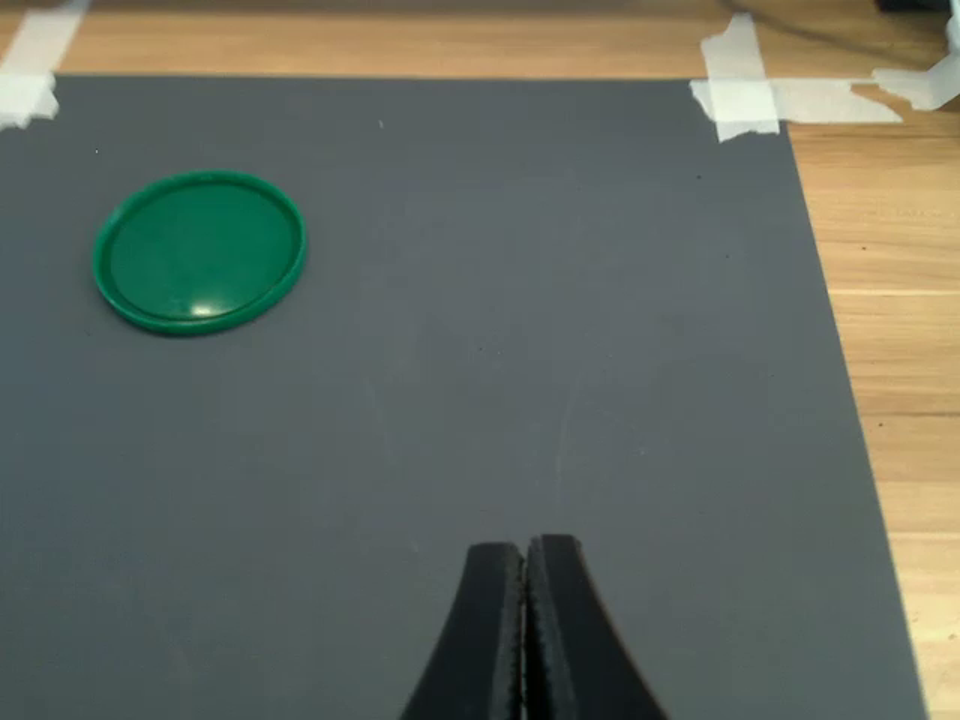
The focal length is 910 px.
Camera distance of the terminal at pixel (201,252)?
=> ~39 centimeters
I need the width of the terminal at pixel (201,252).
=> ~9 centimeters
